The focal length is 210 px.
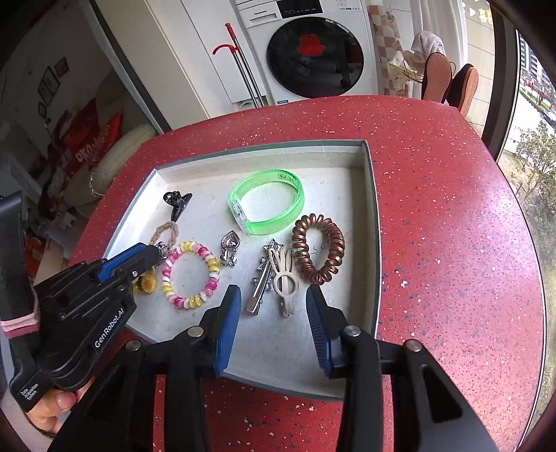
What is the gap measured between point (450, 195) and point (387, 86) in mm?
1144

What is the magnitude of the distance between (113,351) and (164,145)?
427 millimetres

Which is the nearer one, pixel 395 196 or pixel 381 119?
pixel 395 196

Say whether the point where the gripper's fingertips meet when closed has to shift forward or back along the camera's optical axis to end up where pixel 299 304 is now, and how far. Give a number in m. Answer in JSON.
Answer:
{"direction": "forward", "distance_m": 0.020}

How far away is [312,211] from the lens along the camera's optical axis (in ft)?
0.624

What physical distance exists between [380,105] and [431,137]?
0.366ft

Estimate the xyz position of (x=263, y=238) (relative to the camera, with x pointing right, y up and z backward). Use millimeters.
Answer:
(-8, -1, -189)

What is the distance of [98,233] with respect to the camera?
12.59 inches

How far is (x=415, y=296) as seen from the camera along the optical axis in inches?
5.05

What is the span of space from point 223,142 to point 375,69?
104.4 cm

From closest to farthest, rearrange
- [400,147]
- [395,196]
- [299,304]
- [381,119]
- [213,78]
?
[299,304] → [395,196] → [400,147] → [381,119] → [213,78]

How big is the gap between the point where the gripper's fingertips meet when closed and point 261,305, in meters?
0.033

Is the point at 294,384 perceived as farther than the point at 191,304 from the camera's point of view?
No

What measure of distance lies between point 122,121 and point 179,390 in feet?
5.579

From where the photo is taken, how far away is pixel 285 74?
0.896 metres

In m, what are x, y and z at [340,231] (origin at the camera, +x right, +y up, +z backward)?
(0.053, 0.005, -0.162)

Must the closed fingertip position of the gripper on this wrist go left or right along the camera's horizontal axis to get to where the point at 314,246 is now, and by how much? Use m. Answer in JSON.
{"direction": "right", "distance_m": 0.033}

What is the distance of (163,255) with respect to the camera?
0.676 ft

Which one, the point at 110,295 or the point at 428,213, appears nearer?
the point at 110,295

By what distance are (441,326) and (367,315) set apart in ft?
0.210

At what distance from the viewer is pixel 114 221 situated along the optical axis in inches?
12.37

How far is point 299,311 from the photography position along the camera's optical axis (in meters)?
0.147

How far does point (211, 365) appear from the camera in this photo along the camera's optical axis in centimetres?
6.2

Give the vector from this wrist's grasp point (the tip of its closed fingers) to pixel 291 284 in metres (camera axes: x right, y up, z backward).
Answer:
(0.013, 0.002, -0.028)

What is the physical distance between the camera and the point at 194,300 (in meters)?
0.169

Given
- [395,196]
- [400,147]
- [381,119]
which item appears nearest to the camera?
[395,196]

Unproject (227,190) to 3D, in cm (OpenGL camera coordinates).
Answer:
(-5.2, 5.4, -24.0)
